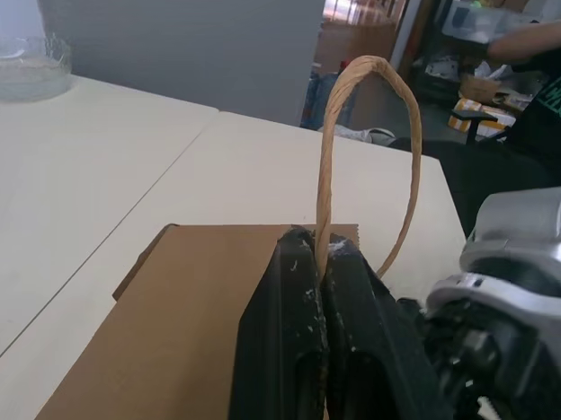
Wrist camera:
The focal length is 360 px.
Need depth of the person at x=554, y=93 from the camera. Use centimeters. 93.9 centimeters or so.
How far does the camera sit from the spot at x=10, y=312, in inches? The camera is 10.8 inches from the spot at x=10, y=312.
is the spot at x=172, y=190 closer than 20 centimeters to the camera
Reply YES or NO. NO
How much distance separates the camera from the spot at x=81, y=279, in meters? I'd estimate 0.309 meters.
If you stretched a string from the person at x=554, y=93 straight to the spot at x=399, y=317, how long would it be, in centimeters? 117.6 centimeters
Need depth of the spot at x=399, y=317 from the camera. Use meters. Its depth is about 0.063 meters.
